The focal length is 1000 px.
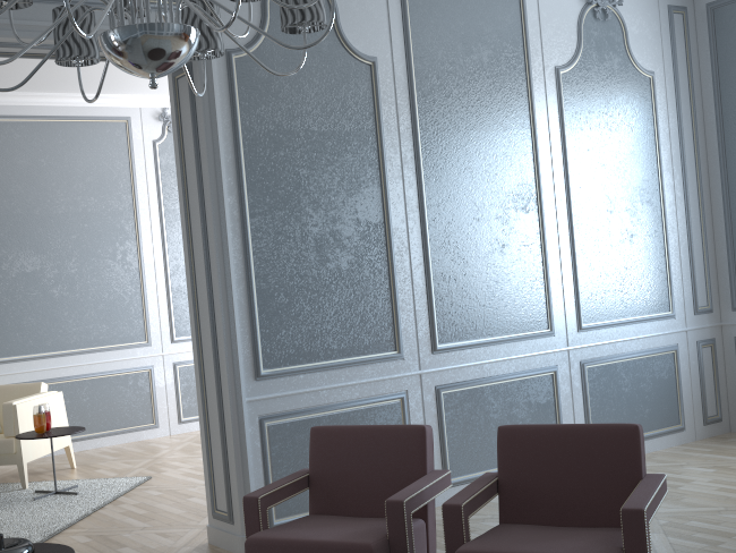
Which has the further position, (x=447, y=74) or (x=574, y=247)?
(x=574, y=247)

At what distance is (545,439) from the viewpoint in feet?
10.6

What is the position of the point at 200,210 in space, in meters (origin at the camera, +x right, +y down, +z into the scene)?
(-0.73, -0.29, 4.33)

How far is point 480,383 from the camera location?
5097mm

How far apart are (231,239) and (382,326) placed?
0.89 meters

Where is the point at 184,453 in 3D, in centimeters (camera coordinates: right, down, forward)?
(-131, 126, 705)

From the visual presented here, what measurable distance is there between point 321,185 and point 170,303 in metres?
3.77

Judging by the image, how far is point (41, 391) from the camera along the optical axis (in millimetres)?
6693

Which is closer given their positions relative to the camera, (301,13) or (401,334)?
(301,13)

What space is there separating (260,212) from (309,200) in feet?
0.88

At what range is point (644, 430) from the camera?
5836 mm

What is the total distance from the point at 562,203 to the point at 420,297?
3.66 ft

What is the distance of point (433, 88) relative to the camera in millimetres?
5026

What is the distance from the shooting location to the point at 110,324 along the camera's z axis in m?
7.75

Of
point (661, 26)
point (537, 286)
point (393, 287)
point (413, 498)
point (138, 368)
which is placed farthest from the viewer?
point (138, 368)

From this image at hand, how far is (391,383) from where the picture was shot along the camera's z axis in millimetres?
4781

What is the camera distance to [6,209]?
7.31 m

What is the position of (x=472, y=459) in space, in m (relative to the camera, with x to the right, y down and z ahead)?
(0.52, 0.91, 5.06)

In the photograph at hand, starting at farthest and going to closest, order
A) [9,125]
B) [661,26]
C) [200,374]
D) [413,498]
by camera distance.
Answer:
[9,125]
[661,26]
[200,374]
[413,498]

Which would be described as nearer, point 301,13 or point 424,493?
point 301,13

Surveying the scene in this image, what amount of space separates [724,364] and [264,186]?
11.0 feet

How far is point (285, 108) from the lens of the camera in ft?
14.8

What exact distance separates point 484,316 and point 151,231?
12.2ft
